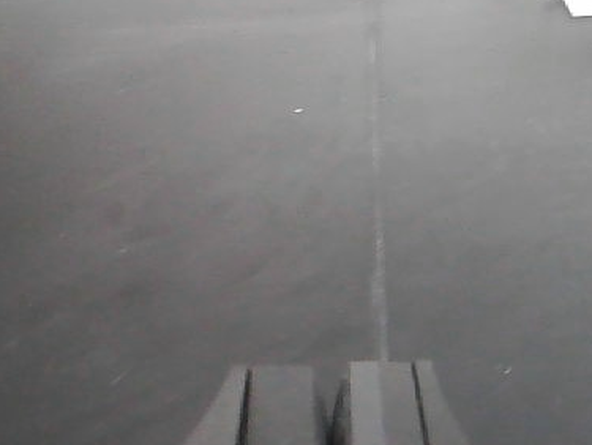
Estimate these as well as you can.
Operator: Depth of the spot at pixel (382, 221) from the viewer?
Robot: approx. 15.7 in
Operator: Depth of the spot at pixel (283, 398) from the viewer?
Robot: approx. 4.1 in
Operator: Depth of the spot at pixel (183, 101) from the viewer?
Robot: approx. 21.1 in
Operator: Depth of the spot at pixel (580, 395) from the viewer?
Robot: approx. 11.6 in
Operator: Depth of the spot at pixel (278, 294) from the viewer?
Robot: approx. 14.3 in
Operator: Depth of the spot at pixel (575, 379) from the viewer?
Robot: approx. 11.9 in
